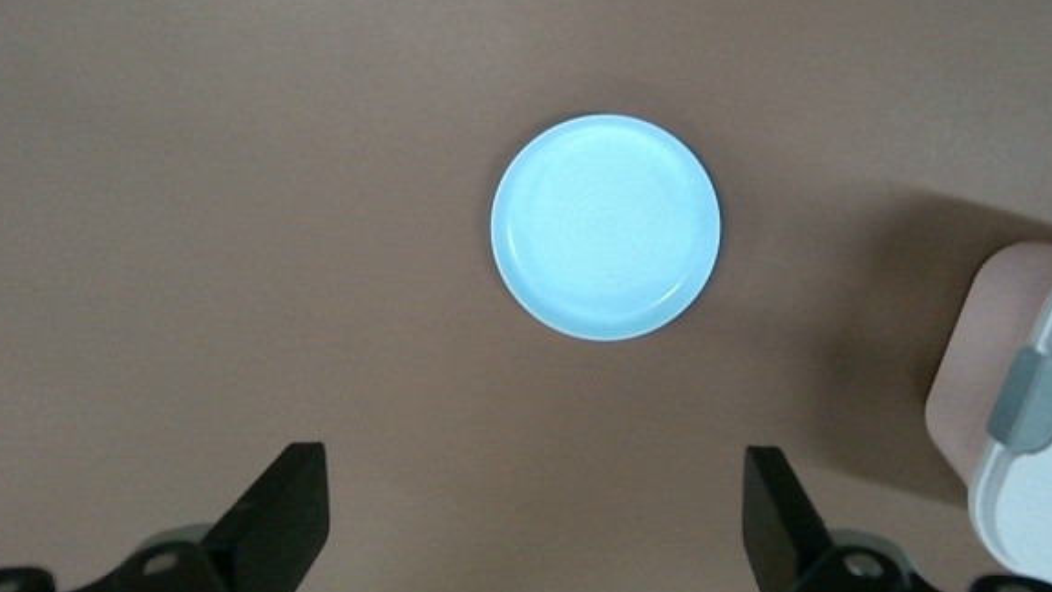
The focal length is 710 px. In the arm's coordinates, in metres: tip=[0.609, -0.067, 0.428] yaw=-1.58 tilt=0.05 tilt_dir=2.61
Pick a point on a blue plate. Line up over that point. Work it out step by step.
Blue plate: at (607, 227)
Going straight down, the gripper lands at: (580, 225)
Offset right in the picture ~ 0.023 m
Offset up in the picture ~ -0.003 m
Picture right, in the arm's axes = (cos(yaw), sin(yaw)) = (cos(-1.58), sin(-1.58)) = (-0.009, -1.000)
Picture up, in the arm's axes = (-sin(yaw), cos(yaw)) = (1.000, -0.009)
Move = offset right * picture right + offset up * picture up = 0.023 * (-0.009, -1.000) + (-0.003) * (1.000, -0.009) = (-0.003, -0.023) m
New position = tip + move = (0.609, -0.067) + (-0.003, -0.023) = (0.606, -0.090) m
Distance to move = sqrt((-0.003)**2 + (-0.023)**2) = 0.023 m
Lined up before moving (within 0.02 m)? 0.023 >= 0.02, so no
